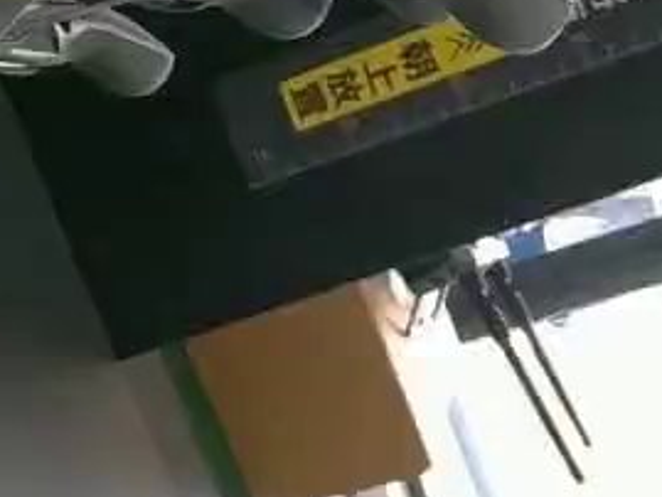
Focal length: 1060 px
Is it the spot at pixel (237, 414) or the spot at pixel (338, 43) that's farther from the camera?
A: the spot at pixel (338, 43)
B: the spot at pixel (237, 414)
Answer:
B
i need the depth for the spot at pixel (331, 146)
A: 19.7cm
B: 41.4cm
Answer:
B
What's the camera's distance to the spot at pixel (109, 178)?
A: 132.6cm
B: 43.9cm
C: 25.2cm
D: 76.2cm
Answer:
B
